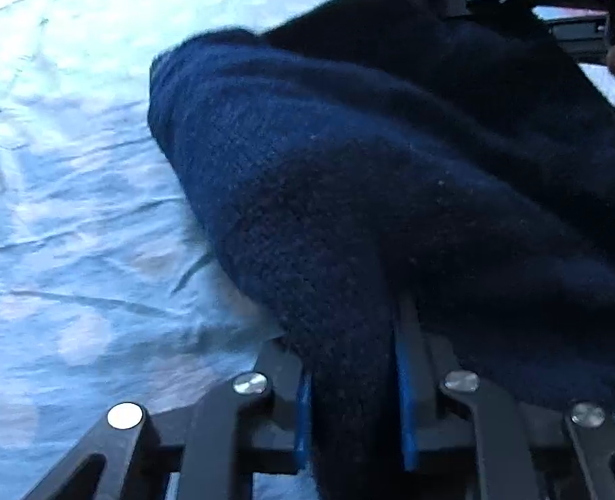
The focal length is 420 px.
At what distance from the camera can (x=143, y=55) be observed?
361 millimetres

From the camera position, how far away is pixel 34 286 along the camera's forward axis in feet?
0.66

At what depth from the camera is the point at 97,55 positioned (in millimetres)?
369

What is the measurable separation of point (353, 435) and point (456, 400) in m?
0.03

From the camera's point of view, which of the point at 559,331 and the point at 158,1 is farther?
the point at 158,1

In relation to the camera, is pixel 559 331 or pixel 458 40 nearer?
pixel 559 331

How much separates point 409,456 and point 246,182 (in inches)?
3.28

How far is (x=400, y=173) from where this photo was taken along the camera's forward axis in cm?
12.0

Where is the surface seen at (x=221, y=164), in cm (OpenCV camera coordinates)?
(-2.8, -2.7, 13.1)

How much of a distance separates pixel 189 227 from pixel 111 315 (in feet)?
0.22

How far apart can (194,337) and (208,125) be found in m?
0.10

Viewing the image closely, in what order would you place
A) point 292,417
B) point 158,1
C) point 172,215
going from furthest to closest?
1. point 158,1
2. point 172,215
3. point 292,417

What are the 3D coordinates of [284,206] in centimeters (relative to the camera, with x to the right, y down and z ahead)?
(-0.6, -1.2, 11.3)

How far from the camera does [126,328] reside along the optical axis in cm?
18.9

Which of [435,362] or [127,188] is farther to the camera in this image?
[127,188]

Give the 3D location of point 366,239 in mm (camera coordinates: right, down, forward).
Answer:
(16, -3, 111)

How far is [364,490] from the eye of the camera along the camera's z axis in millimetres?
92

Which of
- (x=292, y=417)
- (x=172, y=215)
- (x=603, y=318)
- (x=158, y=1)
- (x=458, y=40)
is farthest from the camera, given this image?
(x=158, y=1)

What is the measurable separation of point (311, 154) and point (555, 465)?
3.91 inches

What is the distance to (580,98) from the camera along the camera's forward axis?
0.15 meters

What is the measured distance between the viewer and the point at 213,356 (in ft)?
0.60

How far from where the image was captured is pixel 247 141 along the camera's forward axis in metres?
0.13

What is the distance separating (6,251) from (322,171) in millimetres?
220
